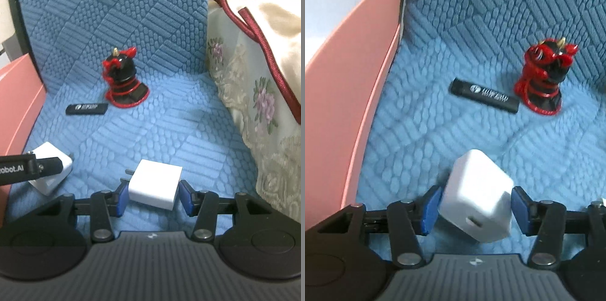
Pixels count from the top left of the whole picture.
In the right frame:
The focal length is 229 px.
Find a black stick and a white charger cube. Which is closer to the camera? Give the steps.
Black stick: pixel (484, 95), depth ≈ 26.0 cm
White charger cube: pixel (477, 206), depth ≈ 12.9 cm
Compare the depths: 12.9 < 26.0
Closer to the camera: white charger cube
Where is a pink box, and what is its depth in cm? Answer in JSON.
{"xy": [335, 117], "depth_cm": 11.2}
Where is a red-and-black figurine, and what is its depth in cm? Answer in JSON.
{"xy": [544, 81], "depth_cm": 26.0}
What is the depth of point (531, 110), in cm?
28.0
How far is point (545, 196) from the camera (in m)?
0.211
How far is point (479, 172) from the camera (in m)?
0.148
